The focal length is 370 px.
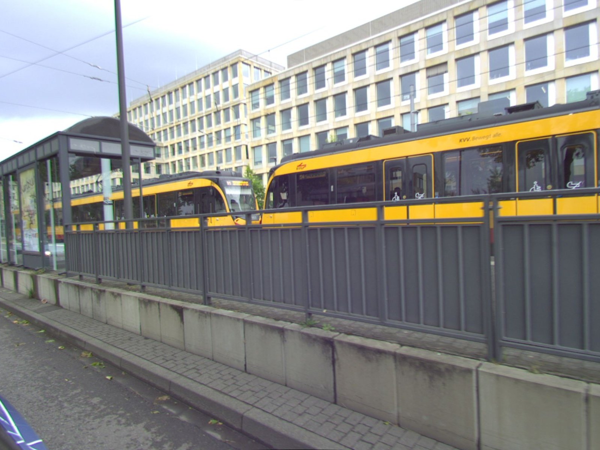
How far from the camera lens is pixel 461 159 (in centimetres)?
1168

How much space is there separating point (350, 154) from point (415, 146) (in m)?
2.16

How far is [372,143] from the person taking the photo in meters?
11.6

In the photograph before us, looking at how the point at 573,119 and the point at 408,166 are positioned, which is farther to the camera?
the point at 408,166

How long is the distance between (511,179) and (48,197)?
10.1m

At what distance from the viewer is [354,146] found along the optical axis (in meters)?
12.0

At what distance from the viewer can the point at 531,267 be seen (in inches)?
79.8

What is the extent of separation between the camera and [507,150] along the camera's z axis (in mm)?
9026

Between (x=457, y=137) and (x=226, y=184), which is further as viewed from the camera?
(x=226, y=184)

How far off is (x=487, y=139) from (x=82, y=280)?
366 inches

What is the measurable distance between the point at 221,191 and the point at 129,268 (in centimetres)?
1181

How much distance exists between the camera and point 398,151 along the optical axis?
1085 cm

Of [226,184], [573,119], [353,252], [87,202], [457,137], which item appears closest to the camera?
[353,252]

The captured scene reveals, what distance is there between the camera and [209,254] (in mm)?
3855

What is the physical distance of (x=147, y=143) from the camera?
7.92 meters

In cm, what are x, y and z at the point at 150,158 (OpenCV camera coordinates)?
(-320, -138, 802)

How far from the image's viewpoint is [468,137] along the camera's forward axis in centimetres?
965

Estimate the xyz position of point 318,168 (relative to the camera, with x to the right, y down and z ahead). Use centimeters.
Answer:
(64, -188, 1280)

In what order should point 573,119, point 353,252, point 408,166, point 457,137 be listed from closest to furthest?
point 353,252 → point 573,119 → point 457,137 → point 408,166

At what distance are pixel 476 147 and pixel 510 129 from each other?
0.85 meters

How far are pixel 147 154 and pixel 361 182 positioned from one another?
8555mm

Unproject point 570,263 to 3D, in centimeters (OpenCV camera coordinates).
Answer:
(138, 19, 191)

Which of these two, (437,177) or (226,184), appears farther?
(226,184)
